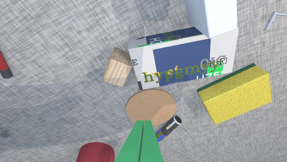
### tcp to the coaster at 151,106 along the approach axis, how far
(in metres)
0.107 m

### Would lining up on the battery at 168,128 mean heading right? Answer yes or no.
yes

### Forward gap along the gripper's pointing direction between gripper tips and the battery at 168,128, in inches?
4.0 in

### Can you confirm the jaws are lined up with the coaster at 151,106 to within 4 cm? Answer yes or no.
no

